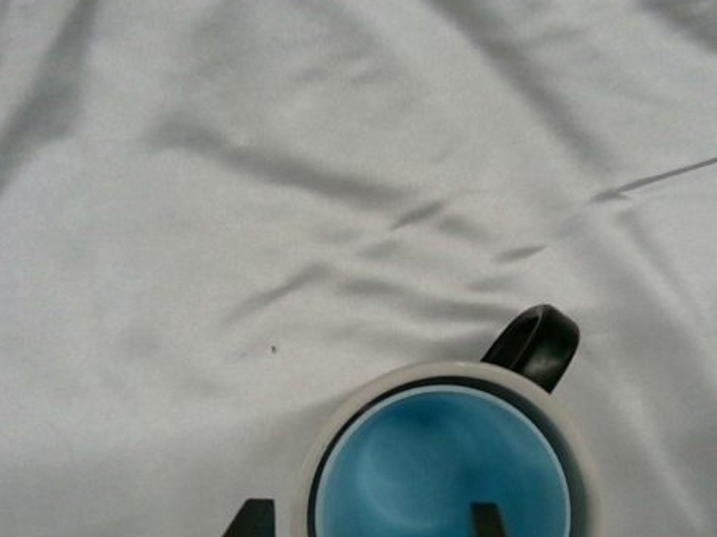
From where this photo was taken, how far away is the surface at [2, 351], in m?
About 0.267 m from the camera.
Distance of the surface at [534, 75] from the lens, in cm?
It's roughly 28.5 cm from the lens.
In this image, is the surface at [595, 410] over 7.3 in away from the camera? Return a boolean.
True
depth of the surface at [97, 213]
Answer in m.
That's 0.275 m.
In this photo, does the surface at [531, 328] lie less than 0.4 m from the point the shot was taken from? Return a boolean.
True
